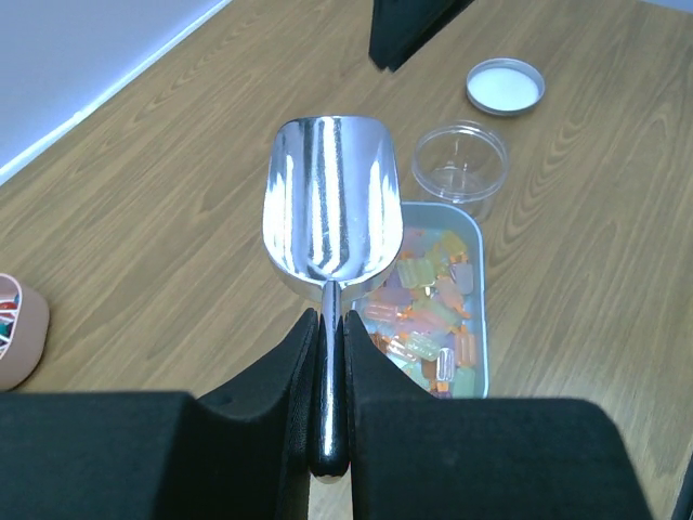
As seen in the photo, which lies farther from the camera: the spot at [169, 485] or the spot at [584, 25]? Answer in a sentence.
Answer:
For the spot at [169, 485] versus the spot at [584, 25], the deeper object is the spot at [584, 25].
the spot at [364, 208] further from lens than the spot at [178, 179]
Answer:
No
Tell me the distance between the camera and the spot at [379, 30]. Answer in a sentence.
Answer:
Relative to the camera, the spot at [379, 30] sits at a depth of 0.243 m.
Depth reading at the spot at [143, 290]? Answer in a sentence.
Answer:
The camera sees the spot at [143, 290] at a depth of 0.405 m.
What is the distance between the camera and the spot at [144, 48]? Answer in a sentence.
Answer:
Judging by eye, the spot at [144, 48] is 0.577 m from the camera.
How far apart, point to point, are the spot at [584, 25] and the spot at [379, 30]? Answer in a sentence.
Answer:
A straight line from the spot at [584, 25] to the spot at [379, 30] would be 0.436 m long.
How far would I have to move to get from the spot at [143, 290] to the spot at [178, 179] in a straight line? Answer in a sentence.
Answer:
The distance separating the spot at [143, 290] and the spot at [178, 179] is roughly 0.136 m.
